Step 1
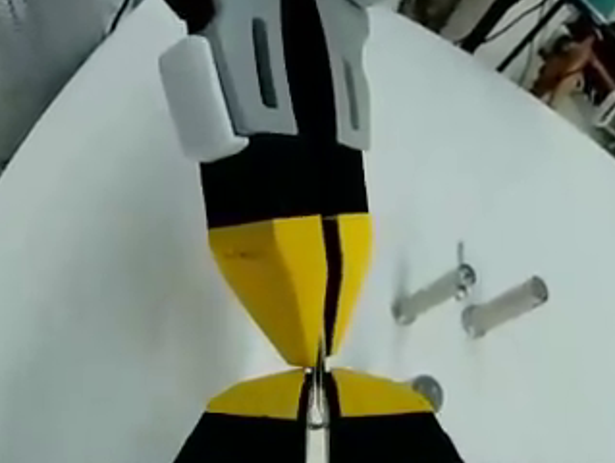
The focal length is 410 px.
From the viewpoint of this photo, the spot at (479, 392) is 252 mm away.
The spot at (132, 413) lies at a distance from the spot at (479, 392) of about 219 mm.
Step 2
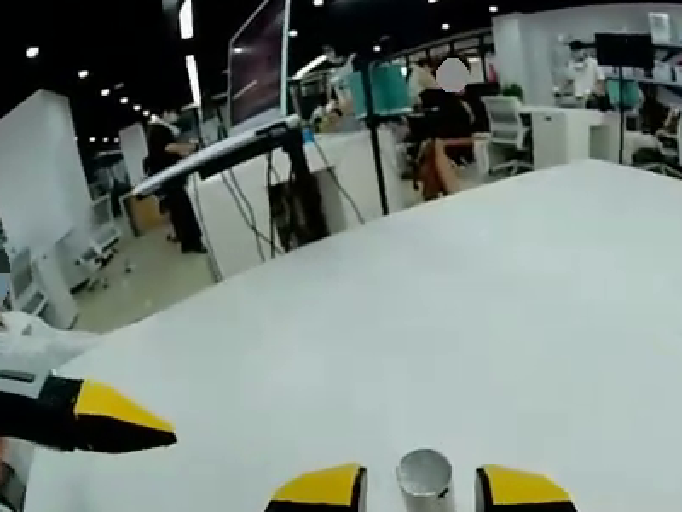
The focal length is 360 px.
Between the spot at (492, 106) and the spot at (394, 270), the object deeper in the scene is the spot at (492, 106).
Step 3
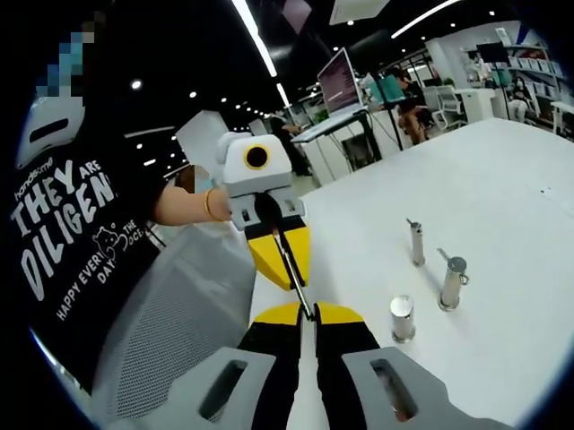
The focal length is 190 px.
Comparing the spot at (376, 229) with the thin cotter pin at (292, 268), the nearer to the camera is the thin cotter pin at (292, 268).
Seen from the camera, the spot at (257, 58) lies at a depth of 2695 mm.
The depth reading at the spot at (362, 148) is 2217 mm.
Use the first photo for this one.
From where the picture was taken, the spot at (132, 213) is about 216 mm away.
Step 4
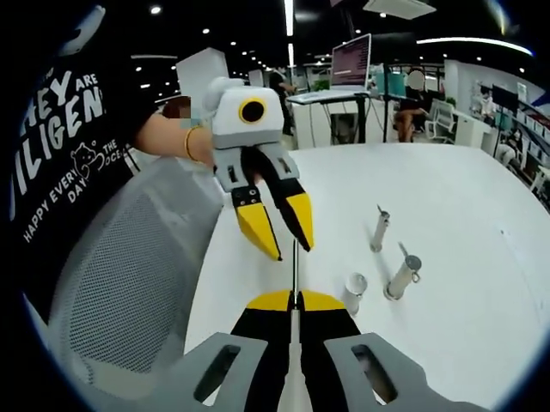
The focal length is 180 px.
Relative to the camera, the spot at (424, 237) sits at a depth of 228 mm.
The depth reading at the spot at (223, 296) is 210 mm.
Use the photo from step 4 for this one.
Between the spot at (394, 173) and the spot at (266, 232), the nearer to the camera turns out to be the spot at (266, 232).
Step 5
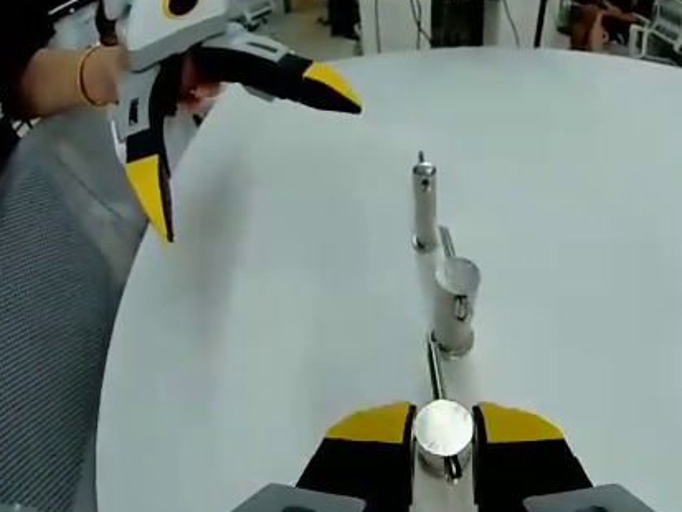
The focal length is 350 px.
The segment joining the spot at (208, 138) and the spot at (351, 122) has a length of 190 mm.
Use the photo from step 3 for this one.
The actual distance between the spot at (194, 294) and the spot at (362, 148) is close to 2418 mm.
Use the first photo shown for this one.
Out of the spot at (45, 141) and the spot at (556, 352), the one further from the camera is the spot at (556, 352).
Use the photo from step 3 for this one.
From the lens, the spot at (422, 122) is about 1670 mm away.
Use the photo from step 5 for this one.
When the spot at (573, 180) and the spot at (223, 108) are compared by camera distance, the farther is the spot at (223, 108).
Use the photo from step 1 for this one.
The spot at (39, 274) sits 177 mm from the camera.
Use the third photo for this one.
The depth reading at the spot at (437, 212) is 263 mm.
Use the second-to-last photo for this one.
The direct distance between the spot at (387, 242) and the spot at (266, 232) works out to 199 mm.
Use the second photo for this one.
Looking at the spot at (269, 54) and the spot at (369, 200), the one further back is the spot at (369, 200).
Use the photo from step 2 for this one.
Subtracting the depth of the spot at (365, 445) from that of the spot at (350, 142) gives 1779 mm.
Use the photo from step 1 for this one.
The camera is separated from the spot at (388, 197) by 305 mm.
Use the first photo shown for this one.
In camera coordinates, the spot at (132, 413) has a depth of 168 mm.
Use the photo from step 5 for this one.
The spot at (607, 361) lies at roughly 152 mm from the camera.
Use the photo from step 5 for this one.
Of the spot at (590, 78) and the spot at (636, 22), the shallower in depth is the spot at (590, 78).
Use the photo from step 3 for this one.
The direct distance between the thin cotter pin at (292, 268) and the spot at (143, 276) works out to 265 mm.
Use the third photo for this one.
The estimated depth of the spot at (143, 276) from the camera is 216 mm.
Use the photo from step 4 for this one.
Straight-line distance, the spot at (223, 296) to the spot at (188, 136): 253 mm.
